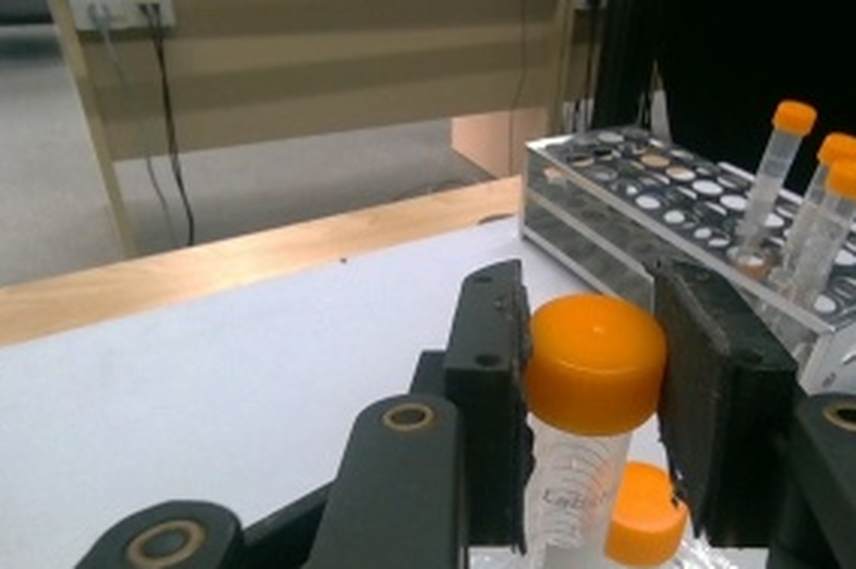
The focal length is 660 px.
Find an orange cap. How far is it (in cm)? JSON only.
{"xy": [646, 519], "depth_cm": 13.2}
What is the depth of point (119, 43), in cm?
127.6
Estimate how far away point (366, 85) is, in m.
1.587
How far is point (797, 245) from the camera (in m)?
0.346
